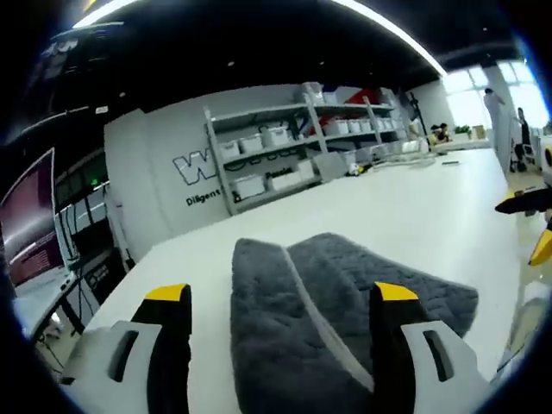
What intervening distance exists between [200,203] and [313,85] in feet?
8.634

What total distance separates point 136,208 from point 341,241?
105.08 inches

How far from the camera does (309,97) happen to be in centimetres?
243.0

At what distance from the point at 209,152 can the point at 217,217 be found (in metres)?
1.023

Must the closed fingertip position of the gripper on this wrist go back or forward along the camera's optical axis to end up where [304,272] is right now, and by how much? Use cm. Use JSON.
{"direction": "forward", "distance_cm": 15.0}

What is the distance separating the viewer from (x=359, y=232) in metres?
0.376

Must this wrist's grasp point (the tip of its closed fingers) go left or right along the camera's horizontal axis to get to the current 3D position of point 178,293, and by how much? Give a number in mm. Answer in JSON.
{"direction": "left", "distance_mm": 58}

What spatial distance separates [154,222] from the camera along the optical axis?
2.106 m

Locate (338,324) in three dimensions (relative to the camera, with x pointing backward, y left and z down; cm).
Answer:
(-14.9, -5.9, 11.9)

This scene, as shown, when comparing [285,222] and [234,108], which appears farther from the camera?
[234,108]

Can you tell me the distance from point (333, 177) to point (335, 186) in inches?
50.54

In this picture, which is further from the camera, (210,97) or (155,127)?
(210,97)

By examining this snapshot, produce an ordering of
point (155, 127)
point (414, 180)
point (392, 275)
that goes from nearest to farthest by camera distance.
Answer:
point (392, 275) < point (414, 180) < point (155, 127)

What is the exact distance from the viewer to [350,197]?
699mm

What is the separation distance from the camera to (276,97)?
2.968m

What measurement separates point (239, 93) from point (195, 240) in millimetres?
2898

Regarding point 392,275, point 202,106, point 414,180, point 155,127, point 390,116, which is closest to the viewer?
point 392,275

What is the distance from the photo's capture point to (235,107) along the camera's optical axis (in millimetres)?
2695

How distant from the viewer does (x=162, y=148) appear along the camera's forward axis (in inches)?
89.40

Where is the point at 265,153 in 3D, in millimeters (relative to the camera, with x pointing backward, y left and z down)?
(-2912, 239, -863)

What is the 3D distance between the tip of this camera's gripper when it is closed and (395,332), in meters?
0.089

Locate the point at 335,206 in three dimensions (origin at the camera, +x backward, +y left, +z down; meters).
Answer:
(-0.635, -0.198, 0.000)

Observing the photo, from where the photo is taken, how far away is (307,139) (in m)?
2.530

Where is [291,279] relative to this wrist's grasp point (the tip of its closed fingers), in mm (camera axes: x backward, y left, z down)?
(-113, -18, 49)

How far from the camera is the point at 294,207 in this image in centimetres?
81.9

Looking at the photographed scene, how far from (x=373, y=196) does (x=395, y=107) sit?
4390mm
